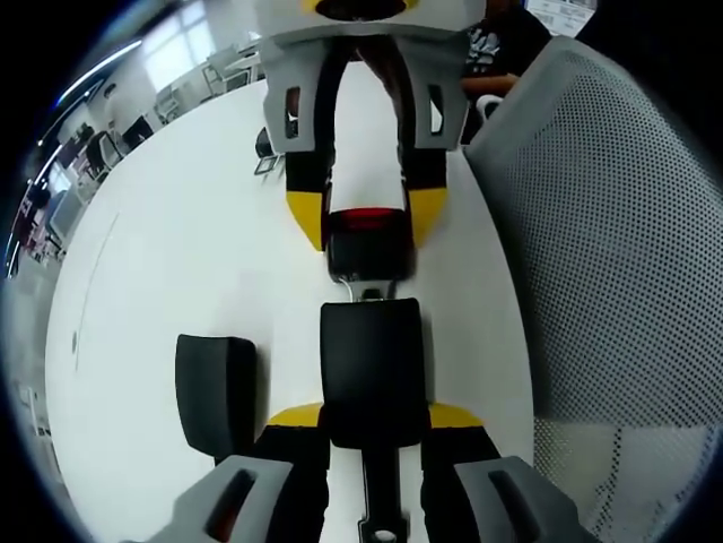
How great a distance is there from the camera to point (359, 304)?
114 mm

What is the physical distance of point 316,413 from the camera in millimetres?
90

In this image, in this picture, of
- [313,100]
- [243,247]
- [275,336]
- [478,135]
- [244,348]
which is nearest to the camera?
[313,100]

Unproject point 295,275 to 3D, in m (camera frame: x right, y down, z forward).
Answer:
(-0.052, -0.009, 0.157)

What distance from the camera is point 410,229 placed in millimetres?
141

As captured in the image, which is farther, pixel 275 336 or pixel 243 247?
pixel 243 247

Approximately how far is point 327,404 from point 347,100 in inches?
14.36

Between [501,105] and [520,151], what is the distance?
5.4 centimetres

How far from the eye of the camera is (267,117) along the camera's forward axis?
89mm

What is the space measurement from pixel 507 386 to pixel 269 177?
0.861ft

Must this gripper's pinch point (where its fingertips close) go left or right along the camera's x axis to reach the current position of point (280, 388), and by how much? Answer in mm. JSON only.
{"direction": "left", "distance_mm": 59}

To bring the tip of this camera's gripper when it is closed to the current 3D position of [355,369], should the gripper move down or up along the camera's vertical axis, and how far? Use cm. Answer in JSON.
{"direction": "up", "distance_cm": 2.2}

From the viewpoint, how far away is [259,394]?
12.7cm

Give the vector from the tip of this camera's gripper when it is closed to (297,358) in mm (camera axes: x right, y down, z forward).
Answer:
(-49, -16, 20)

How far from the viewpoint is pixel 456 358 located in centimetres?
13.3

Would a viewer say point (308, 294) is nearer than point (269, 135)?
No

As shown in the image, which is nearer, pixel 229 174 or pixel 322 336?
pixel 322 336

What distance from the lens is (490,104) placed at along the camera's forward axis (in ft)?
1.59

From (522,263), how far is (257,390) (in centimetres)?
22.0

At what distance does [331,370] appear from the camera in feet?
0.35

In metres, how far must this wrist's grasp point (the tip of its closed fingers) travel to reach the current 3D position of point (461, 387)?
0.05

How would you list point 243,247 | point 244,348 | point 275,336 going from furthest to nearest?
1. point 243,247
2. point 275,336
3. point 244,348

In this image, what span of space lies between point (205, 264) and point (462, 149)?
273mm

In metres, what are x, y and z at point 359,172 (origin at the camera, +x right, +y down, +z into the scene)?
(-0.011, -0.102, 0.195)

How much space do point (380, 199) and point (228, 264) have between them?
0.13 meters

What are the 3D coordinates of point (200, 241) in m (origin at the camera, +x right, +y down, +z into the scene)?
(-0.157, -0.042, 0.174)

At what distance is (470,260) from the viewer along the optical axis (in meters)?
0.16
